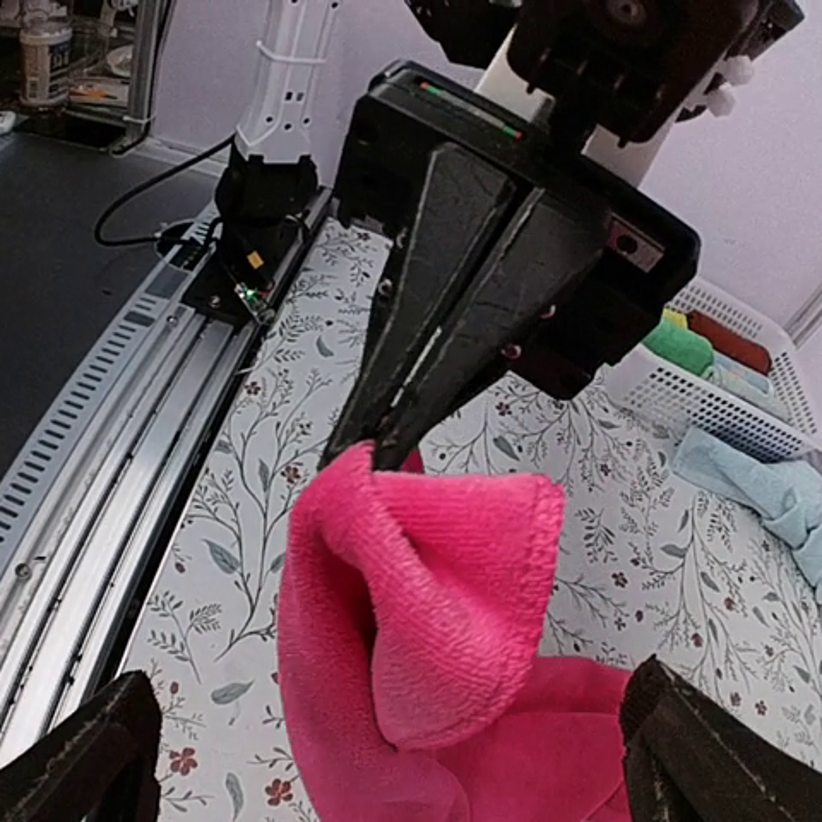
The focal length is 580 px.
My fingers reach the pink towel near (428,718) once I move 7 millimetres right, 12 millimetres down and 5 millimetres forward.
